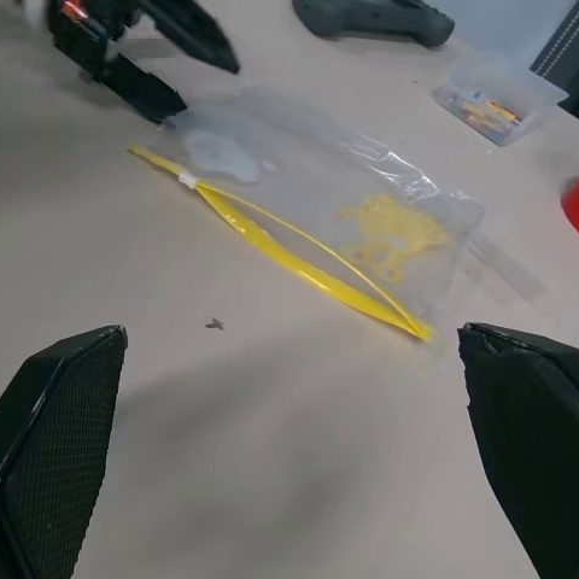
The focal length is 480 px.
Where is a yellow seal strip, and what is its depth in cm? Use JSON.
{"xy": [393, 314], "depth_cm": 27.9}
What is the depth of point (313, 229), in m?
0.307
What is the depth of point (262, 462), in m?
0.192
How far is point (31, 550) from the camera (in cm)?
6.0
